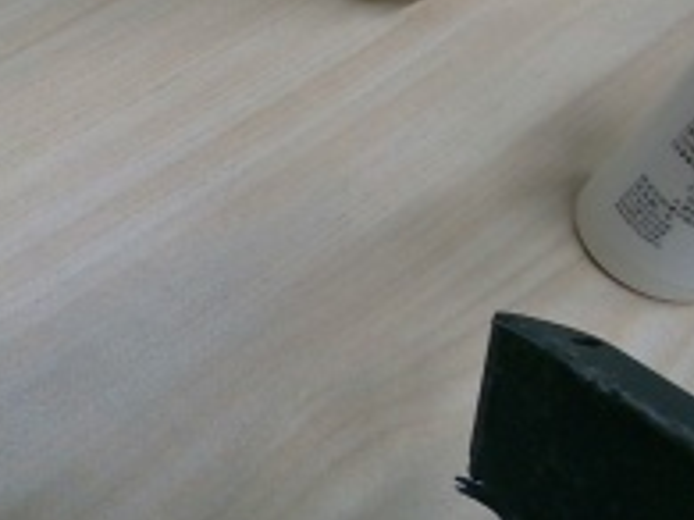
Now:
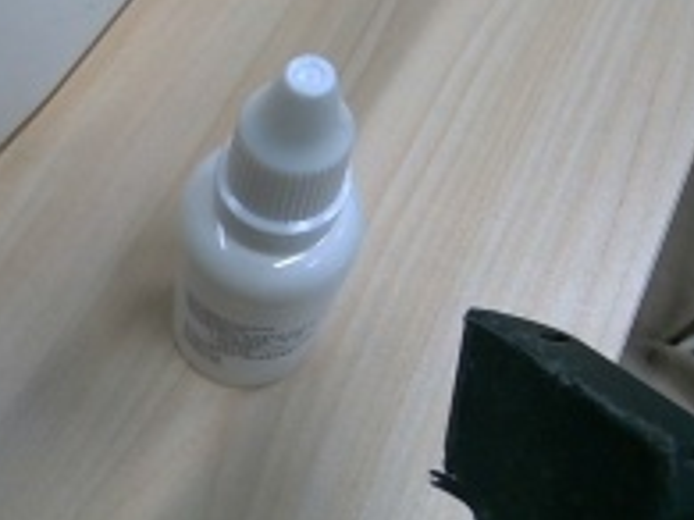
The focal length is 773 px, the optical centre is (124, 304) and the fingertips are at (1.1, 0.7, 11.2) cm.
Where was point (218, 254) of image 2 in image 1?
out of view
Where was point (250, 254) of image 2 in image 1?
out of view
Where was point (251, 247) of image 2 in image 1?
out of view
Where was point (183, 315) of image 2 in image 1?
[631, 174]
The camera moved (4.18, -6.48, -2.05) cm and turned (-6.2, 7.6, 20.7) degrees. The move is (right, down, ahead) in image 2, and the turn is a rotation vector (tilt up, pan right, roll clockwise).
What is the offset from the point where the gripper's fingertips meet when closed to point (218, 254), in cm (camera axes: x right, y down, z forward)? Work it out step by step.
Same point in image 1: out of view, so can't triangulate
Depth by eye: about 12.4 cm
Right of the camera = (x - centre x) * depth / focal length = (218 - 124) * 12.4 / 773 = 1.5 cm
Down from the camera = (y - centre y) * depth / focal length = (254 - 304) * 12.4 / 773 = -0.8 cm
From the fingertips = (right, down, depth) - fingertips = (1.5, -0.8, 12.4) - (1.1, 0.7, 11.2) = (0.4, -1.5, 1.2) cm
Would the fingertips close on that exact spot? no
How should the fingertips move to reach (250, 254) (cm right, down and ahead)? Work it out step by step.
Same point in image 1: out of view, so can't triangulate
Depth by eye: about 12.2 cm
Right of the camera = (x - centre x) * depth / focal length = (250 - 124) * 12.2 / 773 = 2.0 cm
Down from the camera = (y - centre y) * depth / focal length = (254 - 304) * 12.2 / 773 = -0.8 cm
From the fingertips = (right, down, depth) - fingertips = (2.0, -0.8, 12.2) - (1.1, 0.7, 11.2) = (0.9, -1.5, 1.0) cm
Would the fingertips close on that exact spot? maybe
